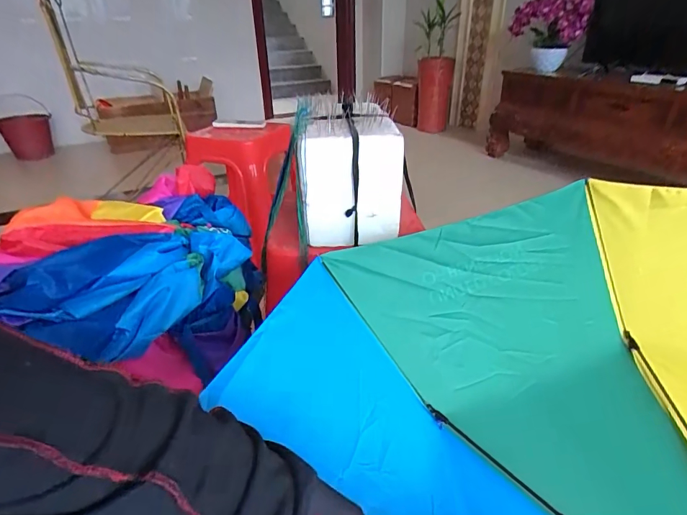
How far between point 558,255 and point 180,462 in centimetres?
47.4

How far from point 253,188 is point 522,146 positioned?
59.44 inches

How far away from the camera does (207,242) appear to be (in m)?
0.677

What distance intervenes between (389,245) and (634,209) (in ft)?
1.039

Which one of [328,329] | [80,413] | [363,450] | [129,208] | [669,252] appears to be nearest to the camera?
[80,413]

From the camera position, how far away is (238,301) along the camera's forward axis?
693 mm

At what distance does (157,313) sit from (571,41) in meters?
2.234

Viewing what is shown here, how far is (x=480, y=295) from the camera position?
488 millimetres

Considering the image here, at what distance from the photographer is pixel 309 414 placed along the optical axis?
15.62 inches

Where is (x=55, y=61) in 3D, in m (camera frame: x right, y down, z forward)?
(-1.489, -1.013, 2.115)

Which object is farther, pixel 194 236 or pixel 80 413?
pixel 194 236

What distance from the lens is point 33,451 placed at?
0.203 meters

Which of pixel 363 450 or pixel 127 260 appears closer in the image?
pixel 363 450

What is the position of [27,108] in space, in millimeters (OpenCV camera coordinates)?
(-1692, -797, 2196)

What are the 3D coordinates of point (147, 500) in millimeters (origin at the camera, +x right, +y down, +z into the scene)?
(-112, 140, 236)

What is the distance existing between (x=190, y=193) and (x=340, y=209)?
0.335 meters

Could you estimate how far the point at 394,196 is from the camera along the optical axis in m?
0.644

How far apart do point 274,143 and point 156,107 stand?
4.340 ft

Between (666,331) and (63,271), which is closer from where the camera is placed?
(666,331)

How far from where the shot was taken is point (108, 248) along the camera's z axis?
622 mm

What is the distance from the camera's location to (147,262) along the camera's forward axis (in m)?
0.603

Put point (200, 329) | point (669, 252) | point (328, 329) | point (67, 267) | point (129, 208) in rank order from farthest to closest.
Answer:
point (129, 208), point (200, 329), point (67, 267), point (669, 252), point (328, 329)

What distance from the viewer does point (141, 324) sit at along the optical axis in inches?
22.43
